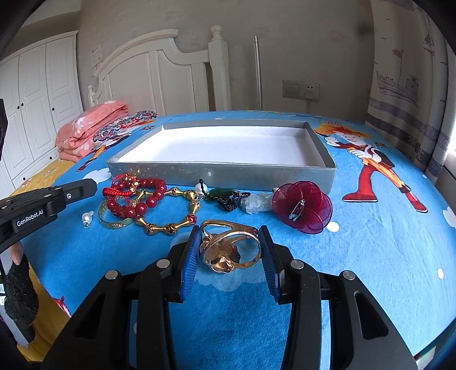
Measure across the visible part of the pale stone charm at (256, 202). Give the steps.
True span ≈ 1.8 cm
Endpoints: (255, 192), (258, 212)
Span in the image = √((258 − 255)² + (212 − 192)²) = 20 px
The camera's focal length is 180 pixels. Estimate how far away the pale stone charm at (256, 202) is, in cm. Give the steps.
Depth = focal length × true span ÷ span in the image = 180 × 1.8 ÷ 20 = 16.2 cm
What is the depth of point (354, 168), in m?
0.21
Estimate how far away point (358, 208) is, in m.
0.14
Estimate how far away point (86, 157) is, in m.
0.35
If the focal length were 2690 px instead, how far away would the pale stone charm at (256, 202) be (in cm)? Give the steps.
Depth = focal length × true span ÷ span in the image = 2690 × 1.8 ÷ 20 = 242.1 cm
